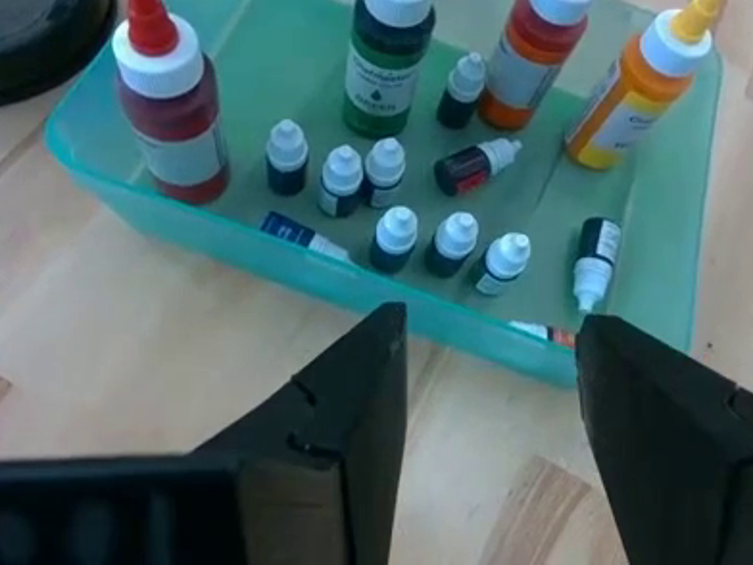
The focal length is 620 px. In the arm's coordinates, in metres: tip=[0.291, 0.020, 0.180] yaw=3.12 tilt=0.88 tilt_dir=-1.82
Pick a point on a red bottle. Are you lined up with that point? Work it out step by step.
Red bottle: at (170, 93)
Spot straight below the gripper: (362, 468)
Error right in the picture ≈ -0.085 m
Error up in the picture ≈ 0.106 m
Picture right, in the arm's axes = (cos(yaw), sin(yaw)) = (cos(3.12), sin(3.12)) = (-1.000, 0.022)
Picture up, in the arm's axes = (-sin(yaw), cos(yaw)) = (-0.022, -1.000)
Move = error right × picture right + error up × picture up = -0.085 × (-1.000, 0.022) + 0.106 × (-0.022, -1.000) = (0.083, -0.108) m
Target = tip + move = (0.291, 0.020) + (0.083, -0.108) = (0.374, -0.088) m
Distance to move = √(0.083² + (-0.108)²) = 0.136 m
Lined up (within 0.02 m)? 0.136 ≥ 0.02, so no
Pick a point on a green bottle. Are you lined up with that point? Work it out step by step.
Green bottle: at (388, 41)
Spot straight below the gripper: (362, 468)
Error right in the picture ≈ -0.010 m (as if seen from straight overhead; perspective puts the point's pixel right of the landing spot)
Error up in the picture ≈ 0.155 m
Picture right, in the arm's axes = (cos(yaw), sin(yaw)) = (cos(3.12), sin(3.12)) = (-1.000, 0.022)
Picture up, in the arm's axes = (-sin(yaw), cos(yaw)) = (-0.022, -1.000)
Move = error right × picture right + error up × picture up = -0.010 × (-1.000, 0.022) + 0.155 × (-0.022, -1.000) = (0.007, -0.155) m
Target = tip + move = (0.291, 0.020) + (0.007, -0.155) = (0.298, -0.135) m
Distance to move = √(0.007² + (-0.155)²) = 0.155 m
Lined up (within 0.02 m)? 0.155 ≥ 0.02, so no
